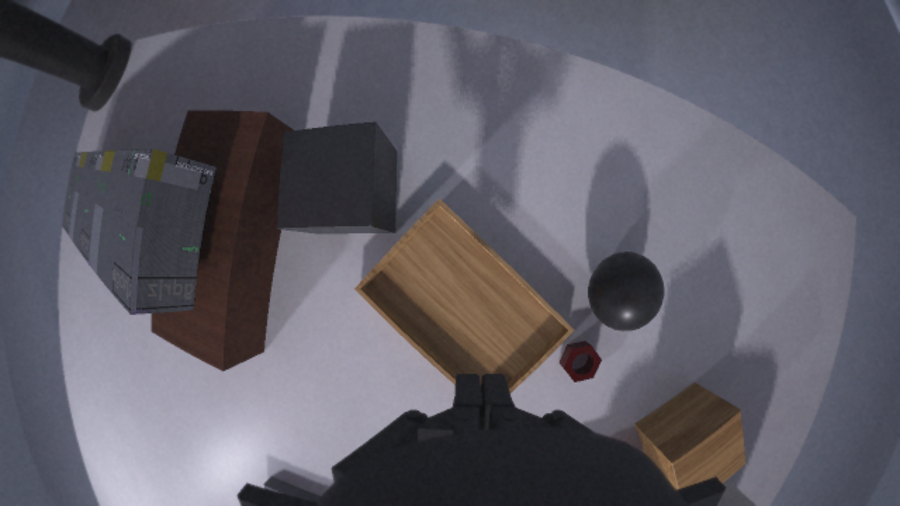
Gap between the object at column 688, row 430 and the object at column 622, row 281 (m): 0.070
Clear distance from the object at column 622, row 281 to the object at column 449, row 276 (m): 0.013
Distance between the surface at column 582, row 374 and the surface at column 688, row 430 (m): 0.073
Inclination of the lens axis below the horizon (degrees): 87
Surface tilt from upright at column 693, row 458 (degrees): 89
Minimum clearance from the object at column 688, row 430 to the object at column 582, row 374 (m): 0.054
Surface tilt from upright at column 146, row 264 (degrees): 13
